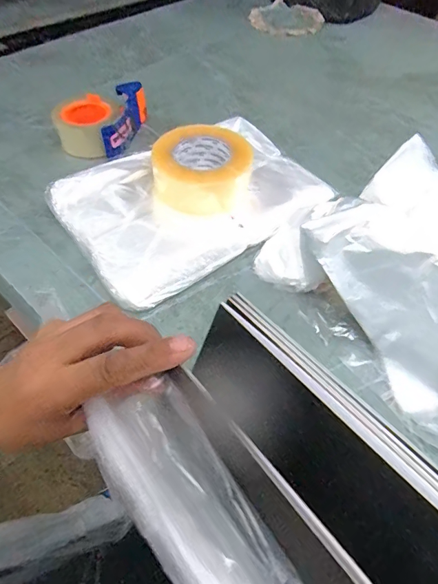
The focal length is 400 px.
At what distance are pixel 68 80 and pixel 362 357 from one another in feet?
3.477

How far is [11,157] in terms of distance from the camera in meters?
0.685

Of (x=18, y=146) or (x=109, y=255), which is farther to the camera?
(x=18, y=146)

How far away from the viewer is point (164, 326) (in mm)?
478

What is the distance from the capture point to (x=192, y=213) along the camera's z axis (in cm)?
53.3

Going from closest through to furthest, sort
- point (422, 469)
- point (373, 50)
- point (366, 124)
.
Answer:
1. point (422, 469)
2. point (366, 124)
3. point (373, 50)

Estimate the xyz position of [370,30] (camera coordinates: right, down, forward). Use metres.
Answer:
(0.390, -0.671, 1.037)

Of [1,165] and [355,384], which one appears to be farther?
[1,165]

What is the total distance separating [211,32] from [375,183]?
73.0 centimetres

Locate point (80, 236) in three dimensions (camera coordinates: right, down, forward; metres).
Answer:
(-0.176, -0.070, 0.511)

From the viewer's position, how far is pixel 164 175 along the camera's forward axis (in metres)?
0.545

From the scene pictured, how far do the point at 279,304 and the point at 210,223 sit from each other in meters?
0.140

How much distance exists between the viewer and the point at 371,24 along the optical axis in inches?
41.56

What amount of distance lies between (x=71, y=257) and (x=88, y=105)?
1.033ft

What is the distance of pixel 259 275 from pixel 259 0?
3.298 ft

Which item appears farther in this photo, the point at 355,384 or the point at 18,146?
the point at 18,146

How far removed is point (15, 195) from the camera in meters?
0.625

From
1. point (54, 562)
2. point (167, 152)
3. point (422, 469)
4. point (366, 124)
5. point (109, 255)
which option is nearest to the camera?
point (422, 469)

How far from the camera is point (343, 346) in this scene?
45.1cm

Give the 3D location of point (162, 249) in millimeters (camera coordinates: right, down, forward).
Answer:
(-70, -53, 501)

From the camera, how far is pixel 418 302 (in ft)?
1.329

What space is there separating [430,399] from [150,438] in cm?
32.1

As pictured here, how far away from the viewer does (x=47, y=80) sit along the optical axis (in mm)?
1022
